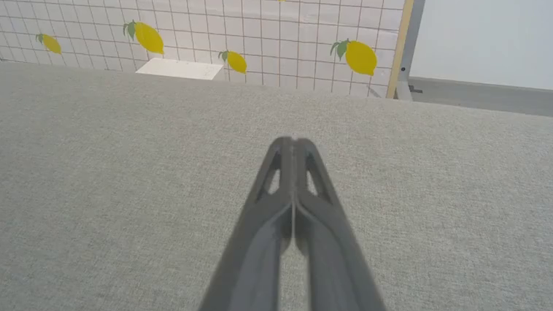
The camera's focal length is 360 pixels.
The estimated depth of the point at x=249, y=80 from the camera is 1.000 m.
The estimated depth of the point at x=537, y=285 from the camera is 0.232 m.
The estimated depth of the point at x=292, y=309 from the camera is 0.220 m.
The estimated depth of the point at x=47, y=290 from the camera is 0.233 m.
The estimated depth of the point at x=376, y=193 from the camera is 0.293 m.
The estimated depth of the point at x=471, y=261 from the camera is 0.245 m.
